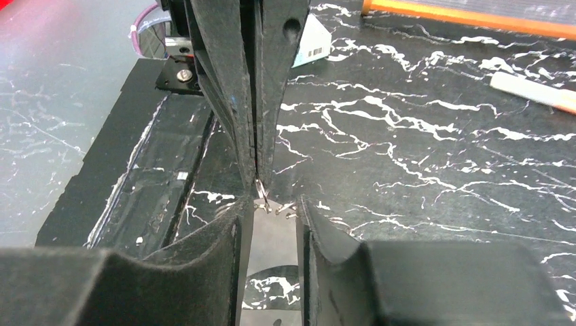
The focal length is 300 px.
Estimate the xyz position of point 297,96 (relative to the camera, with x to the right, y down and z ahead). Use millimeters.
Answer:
(11, -86, 368)

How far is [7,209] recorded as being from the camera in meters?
0.29

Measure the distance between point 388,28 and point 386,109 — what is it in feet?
0.55

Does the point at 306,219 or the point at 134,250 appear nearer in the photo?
the point at 306,219

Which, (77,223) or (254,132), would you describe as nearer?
(254,132)

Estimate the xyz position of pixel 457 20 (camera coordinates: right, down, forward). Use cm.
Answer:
(24.6, -21.2, 42.3)

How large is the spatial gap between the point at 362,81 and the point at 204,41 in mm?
299

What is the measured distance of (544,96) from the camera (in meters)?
0.36

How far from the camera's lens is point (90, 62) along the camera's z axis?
1.315 ft

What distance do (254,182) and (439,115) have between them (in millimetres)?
289

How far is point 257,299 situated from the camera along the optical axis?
245 mm

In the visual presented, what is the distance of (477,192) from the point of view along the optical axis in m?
0.30

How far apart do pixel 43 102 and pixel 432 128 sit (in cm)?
47.3

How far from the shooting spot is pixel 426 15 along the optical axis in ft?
1.42

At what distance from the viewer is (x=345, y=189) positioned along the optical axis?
300 mm

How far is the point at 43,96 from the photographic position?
36.7 cm
